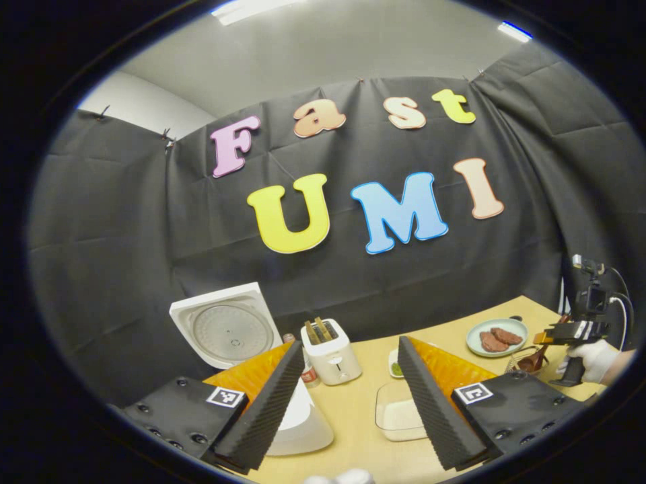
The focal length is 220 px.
[INFO] point x=519, y=189 distance to camera (mm): 697
[INFO] point x=189, y=359 depth (from camera) (mm): 740
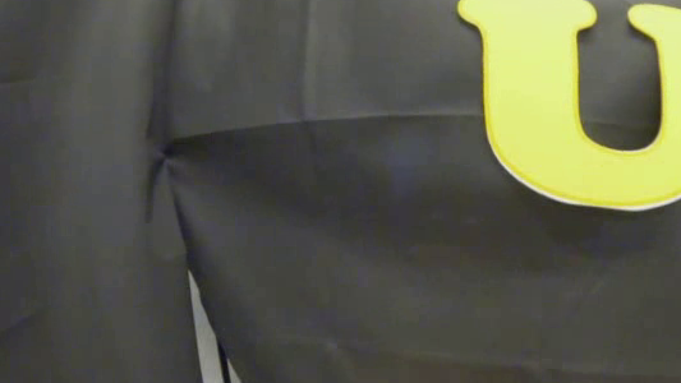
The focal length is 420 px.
[INFO] point x=561, y=169 distance to camera (mm): 462
[INFO] point x=625, y=55 depth (from camera) (mm): 413
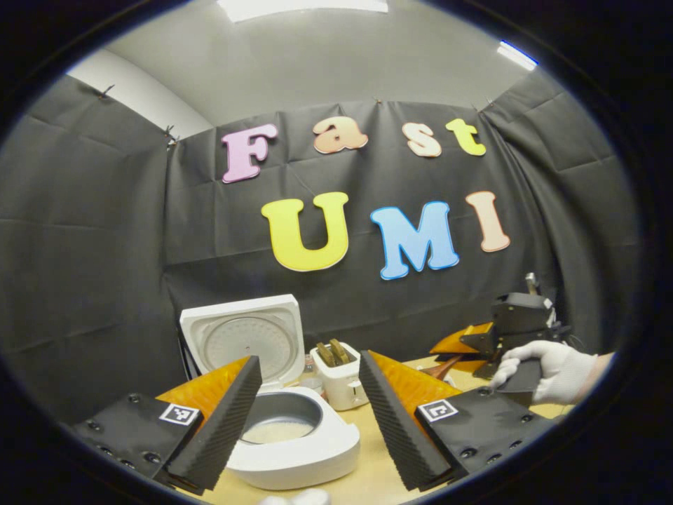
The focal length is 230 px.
[INFO] point x=332, y=92 distance to camera (mm): 1849
[INFO] point x=301, y=348 depth (from camera) (mm): 480
